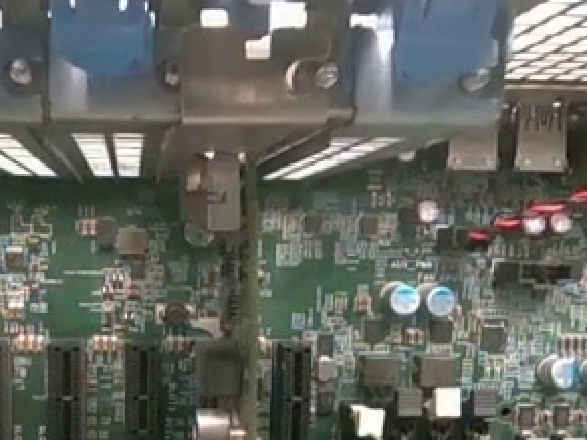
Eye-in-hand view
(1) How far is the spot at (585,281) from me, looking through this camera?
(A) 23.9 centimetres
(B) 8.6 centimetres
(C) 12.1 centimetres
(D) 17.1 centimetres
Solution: (A) 23.9 centimetres
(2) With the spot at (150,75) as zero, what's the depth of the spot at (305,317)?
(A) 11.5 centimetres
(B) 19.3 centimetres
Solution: (A) 11.5 centimetres
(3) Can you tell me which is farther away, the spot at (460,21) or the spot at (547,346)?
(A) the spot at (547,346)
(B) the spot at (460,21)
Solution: (A) the spot at (547,346)
